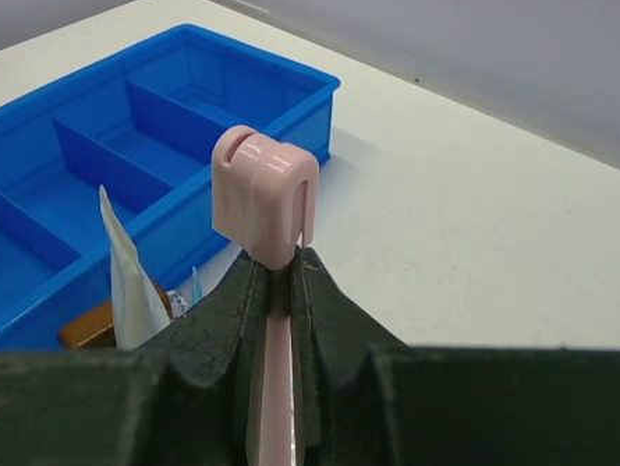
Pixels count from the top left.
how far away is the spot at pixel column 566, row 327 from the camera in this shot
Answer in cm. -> Close to 40.0 centimetres.
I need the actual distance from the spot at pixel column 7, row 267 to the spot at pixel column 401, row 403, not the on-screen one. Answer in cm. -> Roughly 45.3 centimetres in a straight line.
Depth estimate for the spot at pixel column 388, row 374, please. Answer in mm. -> It's about 34 millimetres away.
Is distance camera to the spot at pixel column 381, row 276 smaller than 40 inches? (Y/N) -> Y
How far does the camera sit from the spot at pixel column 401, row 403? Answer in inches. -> It's about 1.3 inches away.
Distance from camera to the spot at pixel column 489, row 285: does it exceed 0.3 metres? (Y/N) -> Y
